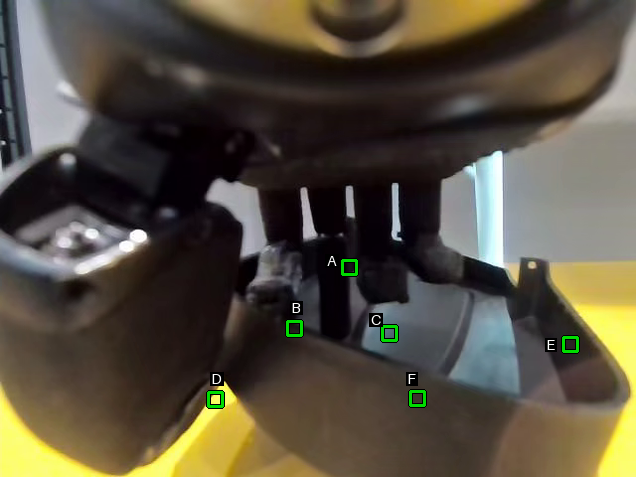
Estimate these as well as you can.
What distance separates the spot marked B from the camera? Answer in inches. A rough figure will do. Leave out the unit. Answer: 3
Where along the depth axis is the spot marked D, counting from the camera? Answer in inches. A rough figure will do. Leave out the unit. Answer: 6
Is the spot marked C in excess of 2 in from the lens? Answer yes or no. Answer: Yes
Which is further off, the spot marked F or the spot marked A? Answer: spot marked A
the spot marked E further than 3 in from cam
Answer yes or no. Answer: Yes
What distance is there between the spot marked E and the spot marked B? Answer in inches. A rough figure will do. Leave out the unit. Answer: 4
